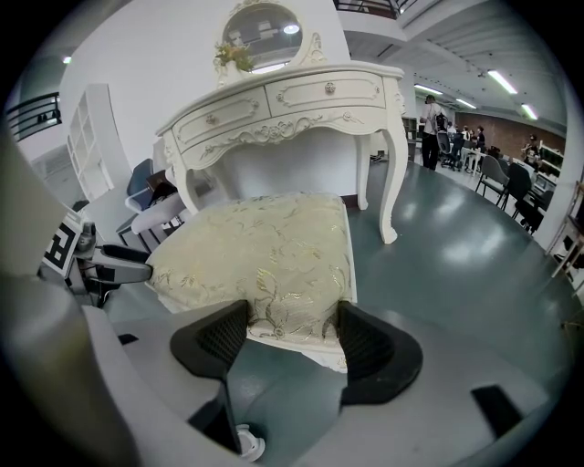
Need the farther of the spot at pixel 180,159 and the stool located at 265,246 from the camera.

the spot at pixel 180,159

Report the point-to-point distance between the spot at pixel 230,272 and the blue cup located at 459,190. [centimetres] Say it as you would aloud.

can't see any blue cup

